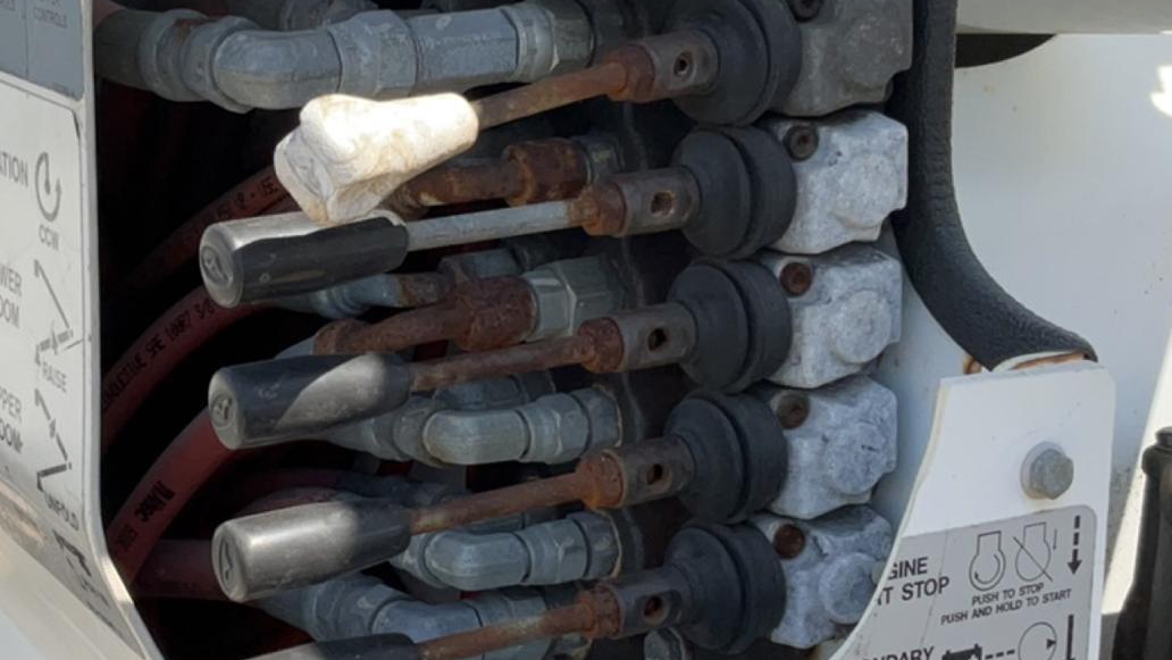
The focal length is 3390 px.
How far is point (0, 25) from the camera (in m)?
1.230
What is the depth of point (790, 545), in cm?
121.8
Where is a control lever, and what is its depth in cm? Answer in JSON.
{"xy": [620, 205], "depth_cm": 117.4}
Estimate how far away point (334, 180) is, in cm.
107.0
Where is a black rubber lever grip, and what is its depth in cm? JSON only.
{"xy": [302, 395], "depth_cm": 115.0}
